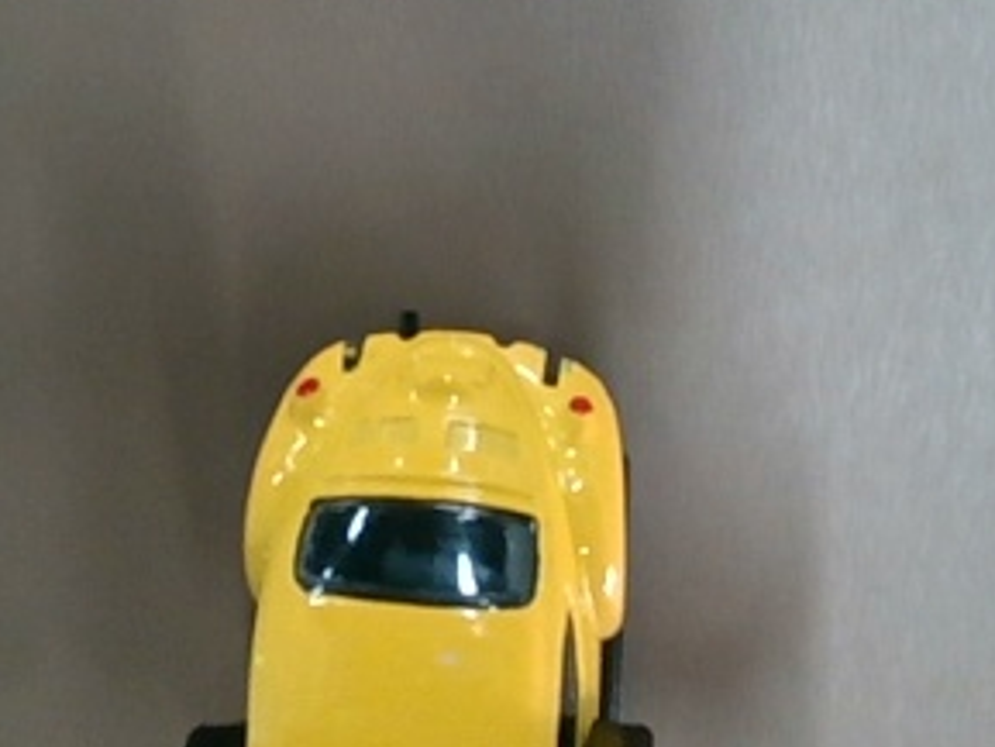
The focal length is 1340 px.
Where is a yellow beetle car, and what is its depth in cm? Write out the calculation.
Pixel: (438, 483)
Endpoints: (249, 709), (593, 721)
Size in pixels = √((593 − 249)² + (721 − 709)²) = 344 px
Physical size ≈ 3.9 cm
Distance from the camera = focal length × physical size / size in pixels = 1340 × 3.9 / 344 = 15.2 cm
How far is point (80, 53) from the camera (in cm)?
17.1
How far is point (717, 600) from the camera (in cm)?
17.3
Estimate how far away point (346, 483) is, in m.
0.147
